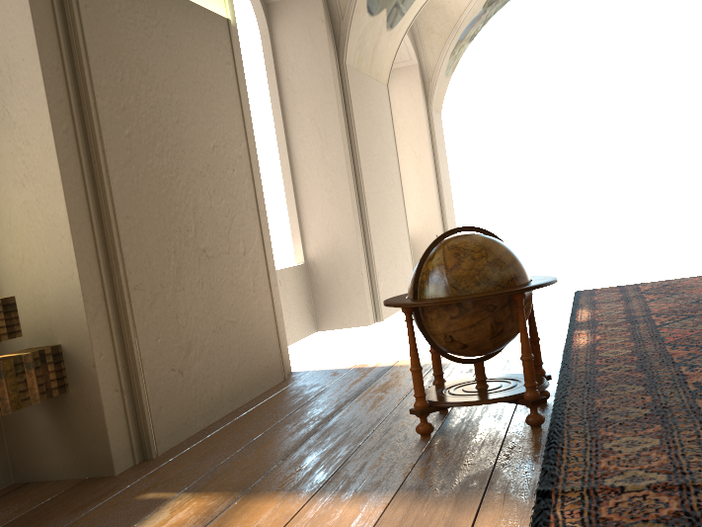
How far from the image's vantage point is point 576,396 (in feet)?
21.9

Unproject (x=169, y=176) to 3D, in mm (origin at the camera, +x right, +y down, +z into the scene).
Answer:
(-1603, -763, 7773)

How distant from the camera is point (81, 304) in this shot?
20.9ft

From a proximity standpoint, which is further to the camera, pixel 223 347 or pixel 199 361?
pixel 223 347

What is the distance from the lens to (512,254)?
20.6 ft

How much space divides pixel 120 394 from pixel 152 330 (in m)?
0.65

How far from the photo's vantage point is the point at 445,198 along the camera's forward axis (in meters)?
22.3

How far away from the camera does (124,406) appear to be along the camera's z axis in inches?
263

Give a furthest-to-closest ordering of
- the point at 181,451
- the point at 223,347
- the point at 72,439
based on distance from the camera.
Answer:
the point at 223,347, the point at 181,451, the point at 72,439

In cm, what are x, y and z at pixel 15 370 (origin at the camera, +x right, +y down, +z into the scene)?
(-230, 73, 592)

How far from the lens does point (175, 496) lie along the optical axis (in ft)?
18.4

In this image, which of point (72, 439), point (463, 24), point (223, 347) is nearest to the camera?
point (72, 439)

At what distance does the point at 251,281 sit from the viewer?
9.24 m

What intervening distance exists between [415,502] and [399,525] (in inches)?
13.5

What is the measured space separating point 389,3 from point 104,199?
10012 millimetres

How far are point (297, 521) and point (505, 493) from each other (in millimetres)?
1146

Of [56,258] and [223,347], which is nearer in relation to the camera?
[56,258]

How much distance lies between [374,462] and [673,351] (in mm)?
3554

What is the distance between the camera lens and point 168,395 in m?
7.17

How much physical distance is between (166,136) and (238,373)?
2383 mm

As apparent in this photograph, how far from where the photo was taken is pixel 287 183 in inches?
554

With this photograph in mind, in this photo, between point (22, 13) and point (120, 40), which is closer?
point (22, 13)

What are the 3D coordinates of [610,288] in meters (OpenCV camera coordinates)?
(4.13, 0.40, 13.99)
